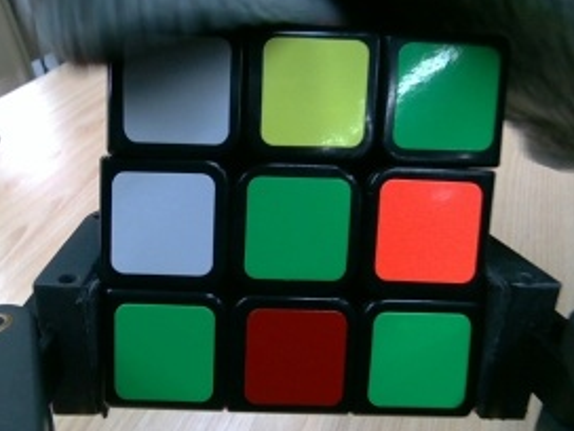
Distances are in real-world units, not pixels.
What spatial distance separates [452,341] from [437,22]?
0.169 feet

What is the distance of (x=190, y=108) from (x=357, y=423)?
6.31 inches

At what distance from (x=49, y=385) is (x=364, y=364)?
0.05m

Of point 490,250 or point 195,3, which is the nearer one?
point 195,3

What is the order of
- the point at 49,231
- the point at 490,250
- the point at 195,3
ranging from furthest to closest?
the point at 49,231 > the point at 490,250 > the point at 195,3

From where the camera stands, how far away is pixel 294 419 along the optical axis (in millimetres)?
190

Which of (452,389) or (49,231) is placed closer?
(452,389)

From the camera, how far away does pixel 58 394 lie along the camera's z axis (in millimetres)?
72

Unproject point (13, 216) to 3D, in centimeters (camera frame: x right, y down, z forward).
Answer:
(-20.3, 0.0, 31.6)

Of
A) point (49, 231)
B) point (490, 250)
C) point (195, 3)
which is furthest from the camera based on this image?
point (49, 231)

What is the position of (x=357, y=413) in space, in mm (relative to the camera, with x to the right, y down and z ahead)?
(12, 34, 81)

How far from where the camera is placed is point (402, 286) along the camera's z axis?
0.259ft

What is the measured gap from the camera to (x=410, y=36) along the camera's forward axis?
2.90 inches

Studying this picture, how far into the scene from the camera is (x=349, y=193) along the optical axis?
0.08m

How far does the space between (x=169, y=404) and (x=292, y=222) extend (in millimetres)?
38

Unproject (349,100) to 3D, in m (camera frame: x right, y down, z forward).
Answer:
(0.009, -0.018, 0.074)

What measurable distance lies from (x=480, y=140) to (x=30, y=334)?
0.250 ft

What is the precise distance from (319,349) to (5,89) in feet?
6.12

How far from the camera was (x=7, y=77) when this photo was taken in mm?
1554

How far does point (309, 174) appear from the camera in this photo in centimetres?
7.5

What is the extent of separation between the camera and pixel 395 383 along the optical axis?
80mm

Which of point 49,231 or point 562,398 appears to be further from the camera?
point 49,231

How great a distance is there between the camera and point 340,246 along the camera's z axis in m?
0.08
